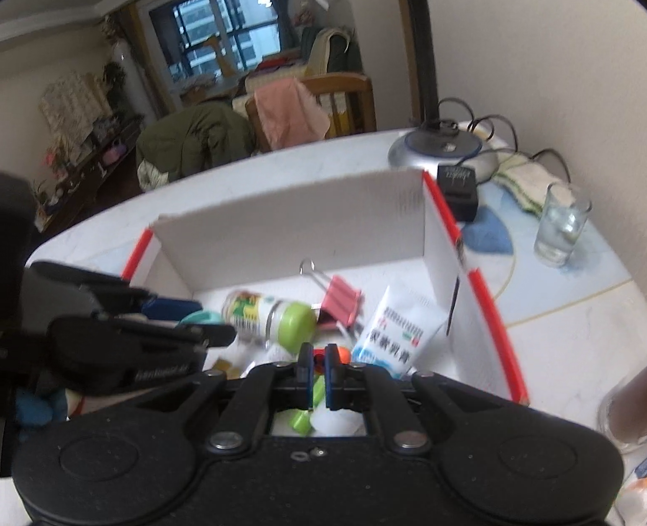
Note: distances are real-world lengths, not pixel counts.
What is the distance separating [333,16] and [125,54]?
326.8 centimetres

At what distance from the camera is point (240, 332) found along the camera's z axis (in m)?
0.267

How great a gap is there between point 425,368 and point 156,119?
508.1 cm

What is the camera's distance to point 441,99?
0.814 meters

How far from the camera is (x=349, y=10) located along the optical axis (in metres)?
1.459

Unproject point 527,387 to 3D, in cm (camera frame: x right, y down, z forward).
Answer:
(17.0, 10.0, 20.3)

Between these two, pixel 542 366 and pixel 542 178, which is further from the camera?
pixel 542 178

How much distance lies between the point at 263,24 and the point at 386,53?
3.162 metres

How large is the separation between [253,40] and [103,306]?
4.939 m

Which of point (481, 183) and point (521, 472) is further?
point (481, 183)

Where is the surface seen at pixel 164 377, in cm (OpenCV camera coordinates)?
(-8.0, 5.7, 13.4)

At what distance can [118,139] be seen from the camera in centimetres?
318.9

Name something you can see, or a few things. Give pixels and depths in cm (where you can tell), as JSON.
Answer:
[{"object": "black adapter", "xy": [458, 193], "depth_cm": 33.3}, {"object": "brown bottle", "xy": [632, 402]}, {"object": "drinking glass", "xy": [563, 226]}]

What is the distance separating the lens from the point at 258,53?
3.848 m

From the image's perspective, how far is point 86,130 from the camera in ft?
8.844

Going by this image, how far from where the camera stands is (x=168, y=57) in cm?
362.7

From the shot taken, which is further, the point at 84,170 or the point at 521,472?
the point at 84,170

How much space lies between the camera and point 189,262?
0.319 m
